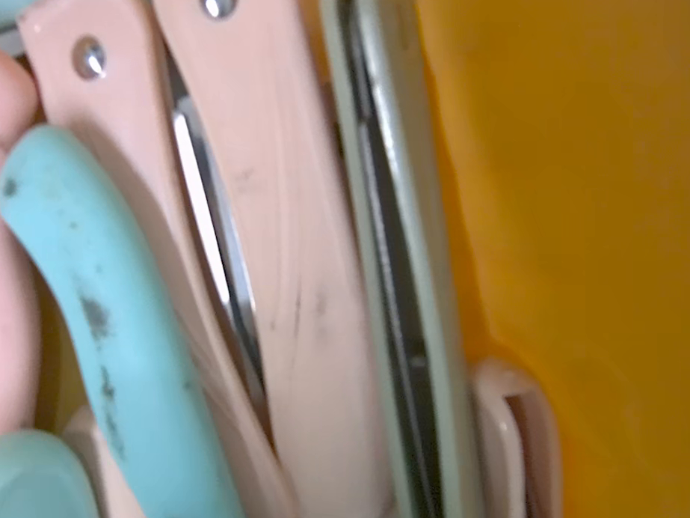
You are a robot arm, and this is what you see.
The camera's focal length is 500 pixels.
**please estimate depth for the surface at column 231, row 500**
7.8 cm.

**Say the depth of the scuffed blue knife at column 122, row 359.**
6.9 cm.

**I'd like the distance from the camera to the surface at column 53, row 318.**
8.0 cm.

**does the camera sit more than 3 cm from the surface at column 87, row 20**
Yes.

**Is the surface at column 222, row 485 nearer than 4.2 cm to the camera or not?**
No.

